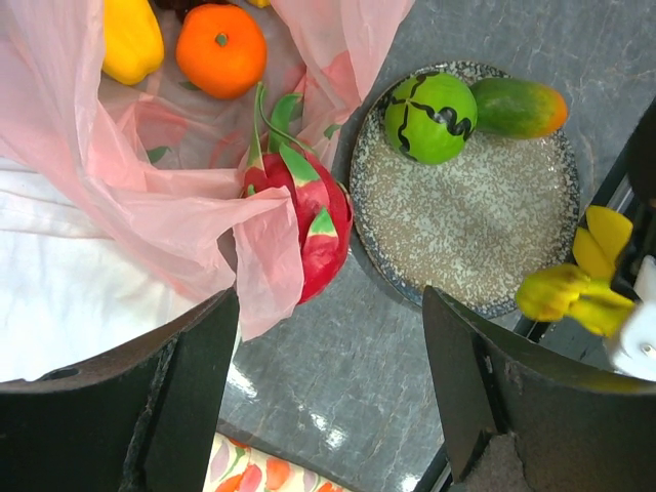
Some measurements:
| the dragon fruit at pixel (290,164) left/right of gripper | left |
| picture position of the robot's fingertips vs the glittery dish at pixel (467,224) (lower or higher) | lower |
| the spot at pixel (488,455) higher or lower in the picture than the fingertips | lower |
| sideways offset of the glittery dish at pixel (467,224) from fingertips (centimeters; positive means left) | -14.6 |
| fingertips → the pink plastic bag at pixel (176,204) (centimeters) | 12.4 |
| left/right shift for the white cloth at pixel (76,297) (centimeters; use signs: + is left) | +19.4 |
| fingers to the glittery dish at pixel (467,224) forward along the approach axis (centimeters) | 21.2 |
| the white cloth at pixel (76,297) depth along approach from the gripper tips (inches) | 3.3 |
